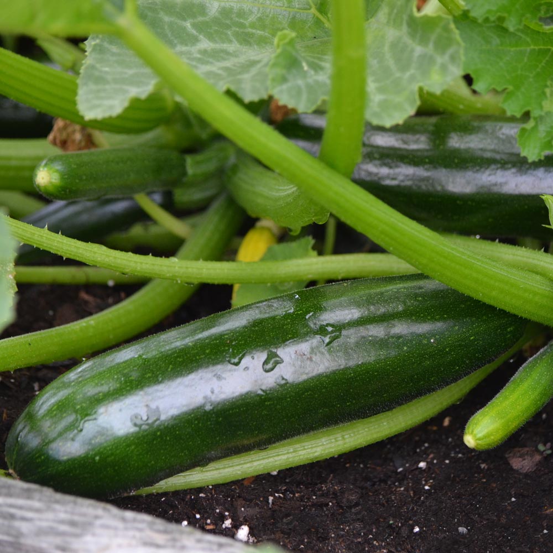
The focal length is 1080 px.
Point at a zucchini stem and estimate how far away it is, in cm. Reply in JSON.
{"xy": [331, 437], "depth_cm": 52.9}
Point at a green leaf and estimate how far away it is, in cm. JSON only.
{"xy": [277, 287], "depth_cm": 57.7}
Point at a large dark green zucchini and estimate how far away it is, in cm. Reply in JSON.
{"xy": [250, 379], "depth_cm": 49.7}
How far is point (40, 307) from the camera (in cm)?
64.8
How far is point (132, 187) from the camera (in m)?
0.59
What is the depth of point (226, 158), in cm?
64.7
